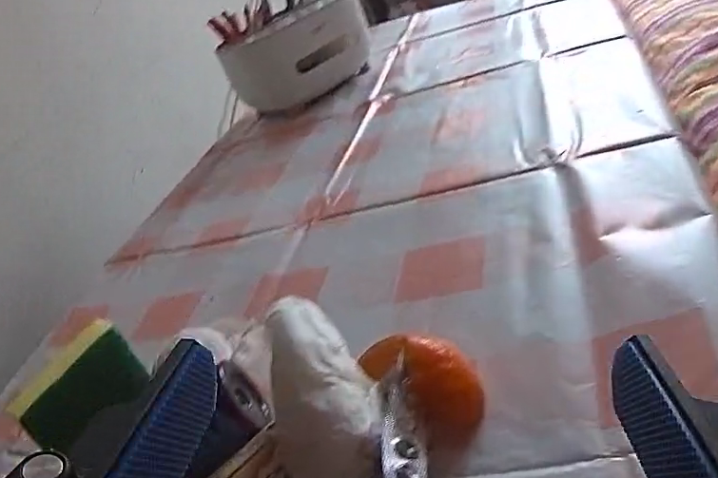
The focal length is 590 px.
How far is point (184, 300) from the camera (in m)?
0.442
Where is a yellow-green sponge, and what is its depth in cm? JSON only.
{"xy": [81, 383], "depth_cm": 29.6}
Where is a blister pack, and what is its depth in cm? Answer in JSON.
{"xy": [404, 454], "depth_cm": 21.7}
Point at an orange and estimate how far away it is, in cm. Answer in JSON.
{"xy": [433, 378], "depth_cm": 24.3}
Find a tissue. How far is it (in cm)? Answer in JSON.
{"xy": [323, 411], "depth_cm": 22.0}
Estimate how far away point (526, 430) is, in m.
0.236
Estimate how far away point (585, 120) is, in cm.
47.1
